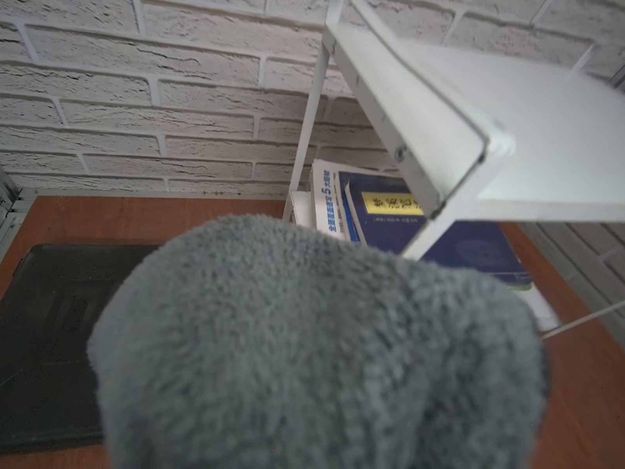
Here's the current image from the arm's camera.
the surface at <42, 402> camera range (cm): 23.5
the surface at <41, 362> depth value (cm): 25.1
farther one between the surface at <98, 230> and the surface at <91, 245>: surface at <98, 230>
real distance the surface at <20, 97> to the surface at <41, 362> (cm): 38.3
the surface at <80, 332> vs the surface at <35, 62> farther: surface at <35, 62>
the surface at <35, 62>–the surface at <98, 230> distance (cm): 24.2
